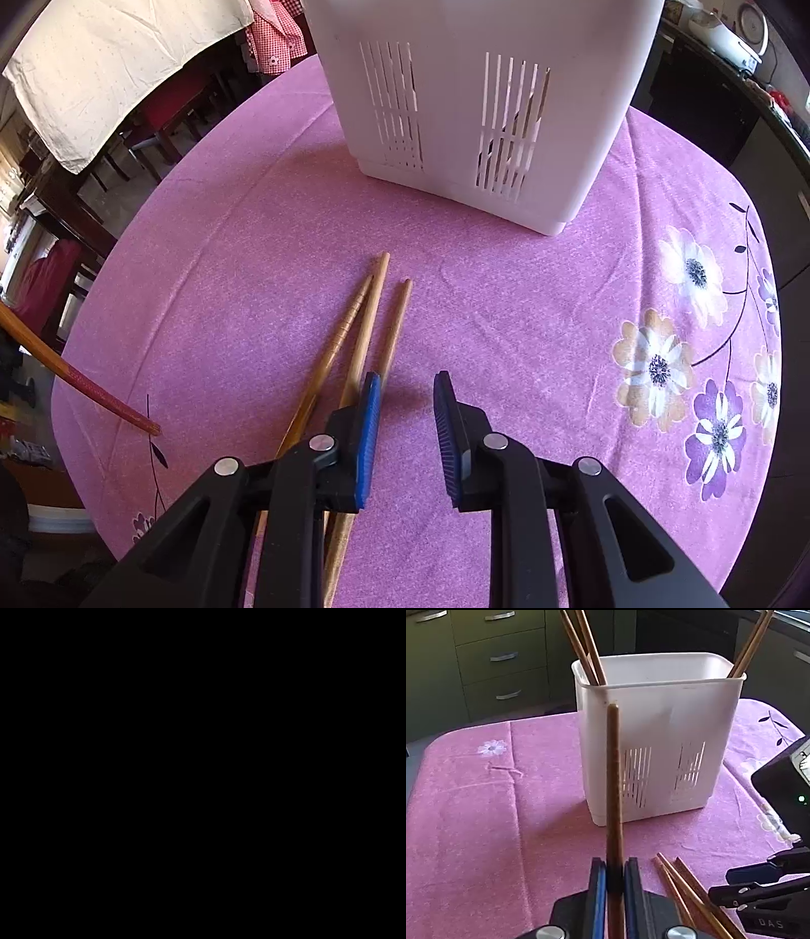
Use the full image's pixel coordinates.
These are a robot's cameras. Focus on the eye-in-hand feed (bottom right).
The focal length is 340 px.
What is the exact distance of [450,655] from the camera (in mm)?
1491

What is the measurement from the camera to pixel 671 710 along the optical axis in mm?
272

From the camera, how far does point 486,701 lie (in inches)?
68.60

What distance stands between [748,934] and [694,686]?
211mm

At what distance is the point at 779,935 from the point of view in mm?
169

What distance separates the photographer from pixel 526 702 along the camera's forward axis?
1.872m

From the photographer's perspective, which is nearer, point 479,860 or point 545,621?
point 479,860

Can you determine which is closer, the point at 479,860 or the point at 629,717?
the point at 629,717

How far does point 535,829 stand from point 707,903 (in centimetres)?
18.5

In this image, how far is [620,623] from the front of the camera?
5.670 ft

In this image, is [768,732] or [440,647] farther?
[440,647]

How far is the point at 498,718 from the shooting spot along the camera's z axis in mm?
1839

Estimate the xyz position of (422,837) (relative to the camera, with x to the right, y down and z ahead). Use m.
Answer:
(-0.204, 0.067, 0.332)

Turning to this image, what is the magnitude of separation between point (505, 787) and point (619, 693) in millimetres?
212

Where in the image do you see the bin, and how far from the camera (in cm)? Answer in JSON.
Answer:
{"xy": [661, 738], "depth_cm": 29.0}

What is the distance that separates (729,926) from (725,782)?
196 mm

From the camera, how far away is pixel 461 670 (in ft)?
5.133

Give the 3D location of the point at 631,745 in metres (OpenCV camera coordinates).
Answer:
(0.020, -0.025, 0.288)
